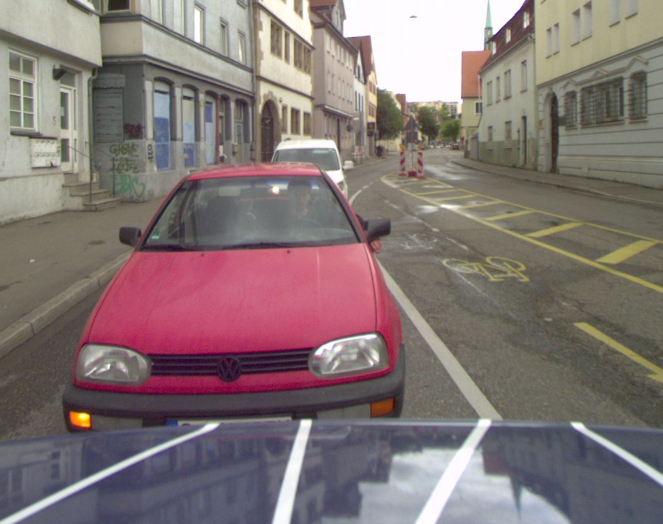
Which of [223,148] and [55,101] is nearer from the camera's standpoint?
[55,101]

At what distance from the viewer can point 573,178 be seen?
22.3 meters

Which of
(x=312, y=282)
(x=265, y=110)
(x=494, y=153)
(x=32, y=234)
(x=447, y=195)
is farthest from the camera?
(x=494, y=153)

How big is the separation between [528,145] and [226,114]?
17.4 meters

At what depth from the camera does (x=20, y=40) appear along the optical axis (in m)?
9.17

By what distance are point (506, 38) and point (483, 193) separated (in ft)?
80.1

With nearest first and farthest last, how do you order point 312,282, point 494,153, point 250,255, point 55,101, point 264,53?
point 312,282, point 250,255, point 55,101, point 264,53, point 494,153

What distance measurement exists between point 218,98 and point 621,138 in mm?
14446

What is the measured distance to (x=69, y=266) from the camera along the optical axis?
710 centimetres

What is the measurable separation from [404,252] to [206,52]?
12631 millimetres

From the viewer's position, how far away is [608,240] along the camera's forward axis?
9229 mm

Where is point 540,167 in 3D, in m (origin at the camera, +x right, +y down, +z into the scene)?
(10.57, -4.88, 26.98)

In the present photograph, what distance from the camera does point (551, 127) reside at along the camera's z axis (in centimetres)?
2593

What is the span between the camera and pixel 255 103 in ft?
75.0

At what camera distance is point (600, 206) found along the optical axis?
572 inches

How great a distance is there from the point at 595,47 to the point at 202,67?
14.8 metres

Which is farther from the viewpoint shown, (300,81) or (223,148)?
(300,81)

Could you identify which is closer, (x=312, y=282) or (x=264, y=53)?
(x=312, y=282)

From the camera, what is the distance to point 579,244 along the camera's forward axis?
890 cm

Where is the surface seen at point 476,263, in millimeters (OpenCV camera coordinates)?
(2004, -28, 7612)

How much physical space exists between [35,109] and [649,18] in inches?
688

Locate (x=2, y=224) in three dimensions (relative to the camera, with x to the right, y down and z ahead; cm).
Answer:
(-604, -68, 946)

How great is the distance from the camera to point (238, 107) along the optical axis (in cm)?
2190
